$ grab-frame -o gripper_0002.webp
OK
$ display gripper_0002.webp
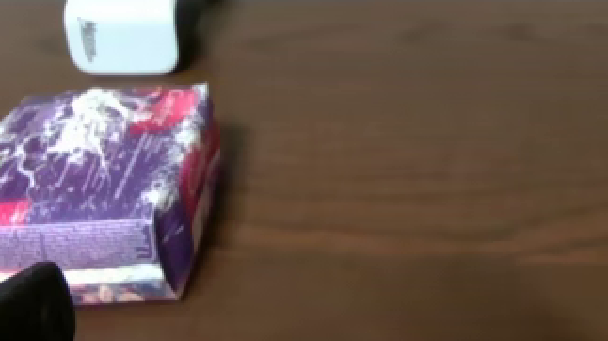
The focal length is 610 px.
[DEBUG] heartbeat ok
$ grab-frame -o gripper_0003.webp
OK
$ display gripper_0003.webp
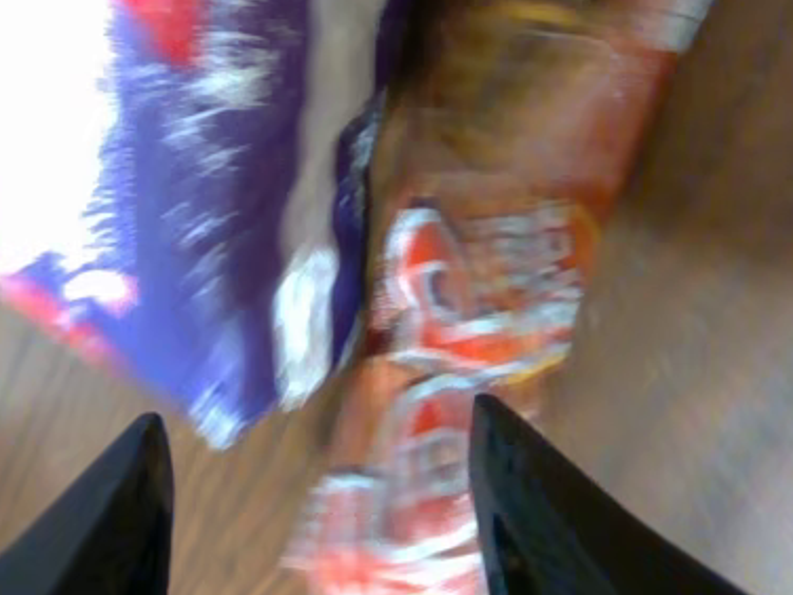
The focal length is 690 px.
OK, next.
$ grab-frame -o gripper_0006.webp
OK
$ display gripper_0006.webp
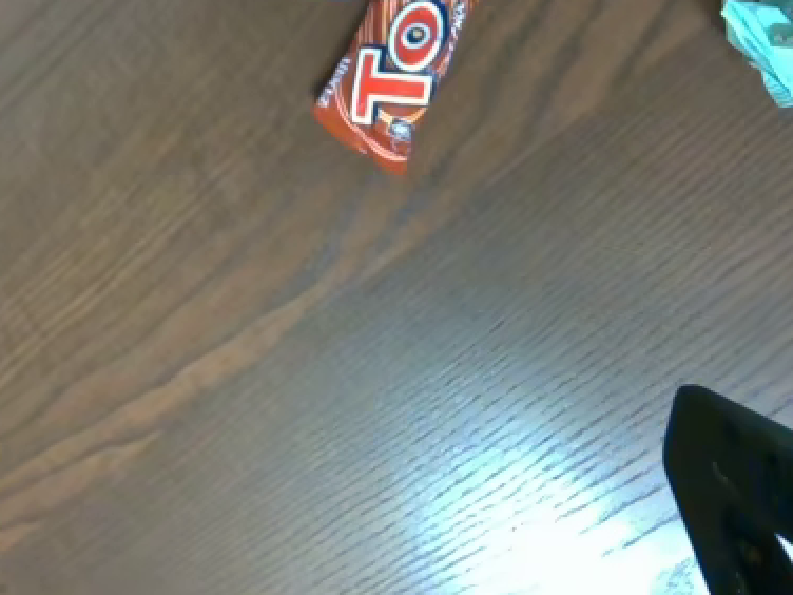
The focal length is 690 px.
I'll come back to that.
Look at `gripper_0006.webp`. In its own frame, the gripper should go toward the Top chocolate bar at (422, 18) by 5.1 cm to the right and 2.6 cm up.
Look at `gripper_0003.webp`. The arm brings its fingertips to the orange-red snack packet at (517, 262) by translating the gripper 3.8 cm to the right, 1.5 cm up and 3.2 cm forward.
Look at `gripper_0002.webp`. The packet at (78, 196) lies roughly 22.4 cm from the fingertips.
